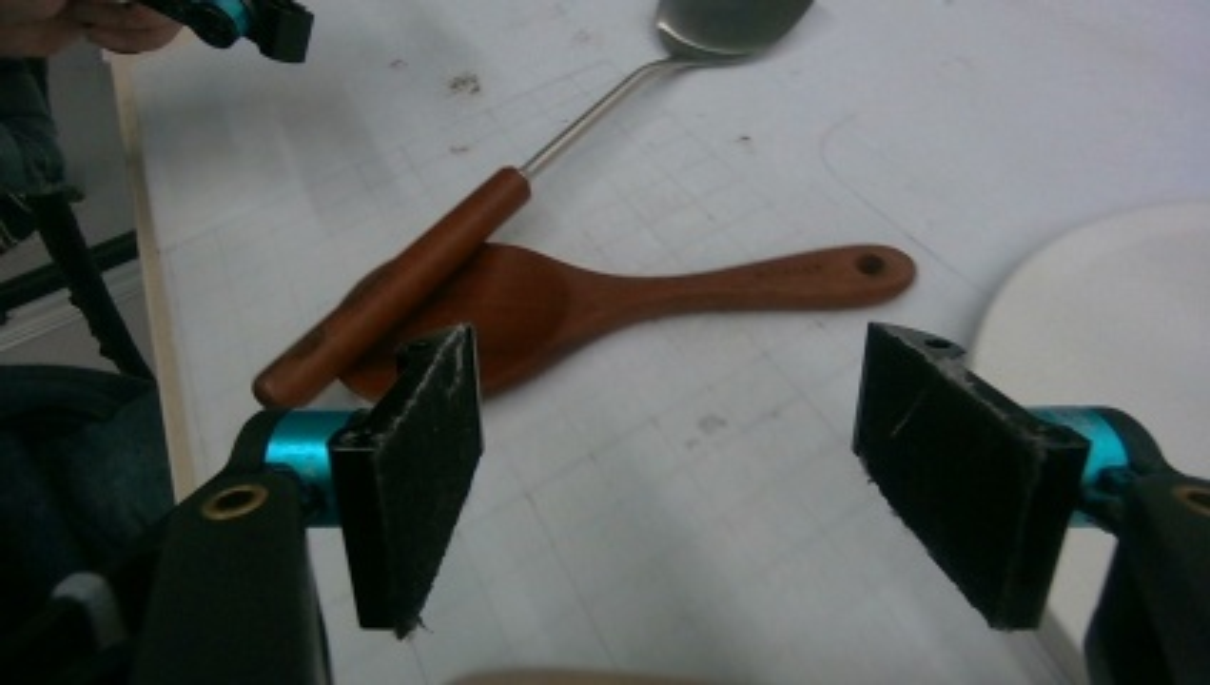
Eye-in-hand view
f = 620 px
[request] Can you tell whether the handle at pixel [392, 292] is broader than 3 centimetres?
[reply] nope
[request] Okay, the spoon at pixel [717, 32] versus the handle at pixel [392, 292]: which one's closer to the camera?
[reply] the handle
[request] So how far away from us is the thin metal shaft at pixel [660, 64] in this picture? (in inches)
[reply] approximately 13 inches
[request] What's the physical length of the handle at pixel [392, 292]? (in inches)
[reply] approximately 5 inches
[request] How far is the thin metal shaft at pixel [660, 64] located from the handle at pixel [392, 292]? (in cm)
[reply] approximately 19 centimetres
